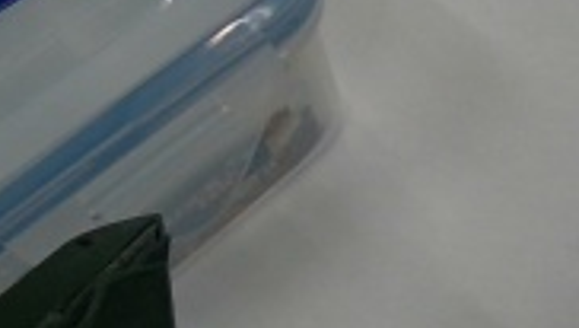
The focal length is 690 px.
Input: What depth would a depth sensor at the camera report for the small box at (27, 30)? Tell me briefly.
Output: The depth is 13.0cm.
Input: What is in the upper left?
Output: A clear plastic container
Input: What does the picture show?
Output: A clear plastic container with a blue-edged lid sits on a pale surface, with a dark gripper finger at the lower left.
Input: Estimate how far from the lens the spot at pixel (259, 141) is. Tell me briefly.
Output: Roughly 13.9cm from the viewpoint.
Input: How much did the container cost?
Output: I can't tell its price from the photo.
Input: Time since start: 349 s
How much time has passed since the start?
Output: 349 seconds have passed since the start.
